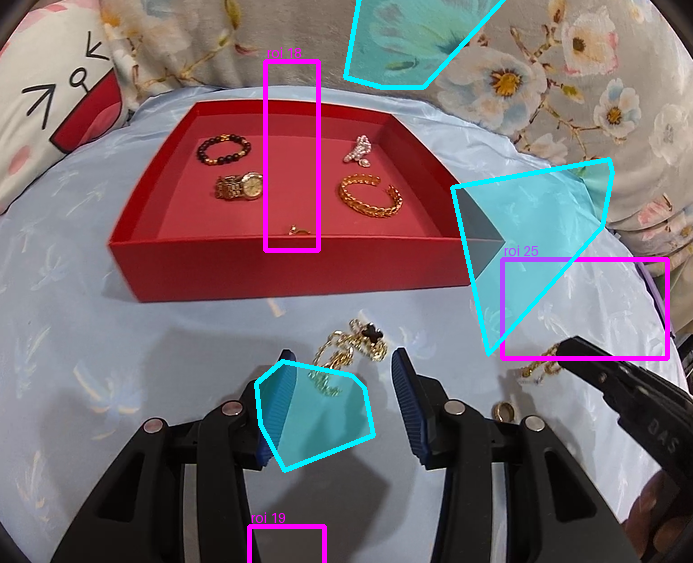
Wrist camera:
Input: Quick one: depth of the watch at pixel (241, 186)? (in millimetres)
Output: 201
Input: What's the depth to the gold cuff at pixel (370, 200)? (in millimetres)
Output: 246
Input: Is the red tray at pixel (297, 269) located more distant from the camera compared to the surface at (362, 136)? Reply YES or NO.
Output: NO.
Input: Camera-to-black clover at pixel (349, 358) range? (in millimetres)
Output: 147
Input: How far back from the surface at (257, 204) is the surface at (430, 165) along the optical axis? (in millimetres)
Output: 34
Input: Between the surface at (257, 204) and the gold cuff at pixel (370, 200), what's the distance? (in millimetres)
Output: 101
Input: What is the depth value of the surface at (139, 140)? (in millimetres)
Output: 239
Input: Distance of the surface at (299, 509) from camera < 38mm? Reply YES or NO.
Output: NO.
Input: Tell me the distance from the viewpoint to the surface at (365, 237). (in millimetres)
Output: 136
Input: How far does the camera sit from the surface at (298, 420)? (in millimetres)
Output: 119
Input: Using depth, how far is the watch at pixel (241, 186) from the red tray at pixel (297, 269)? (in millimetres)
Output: 106
